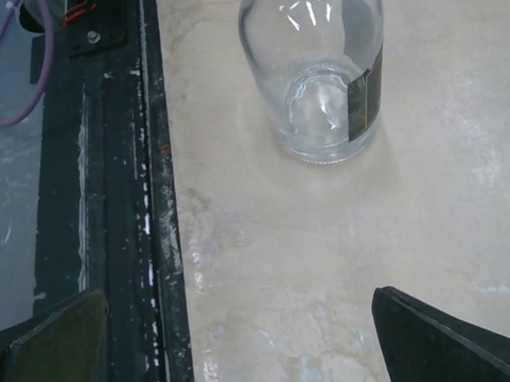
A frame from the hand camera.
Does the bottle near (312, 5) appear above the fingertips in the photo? Yes
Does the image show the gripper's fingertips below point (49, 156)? Yes
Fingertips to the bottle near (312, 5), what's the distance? Roughly 181mm
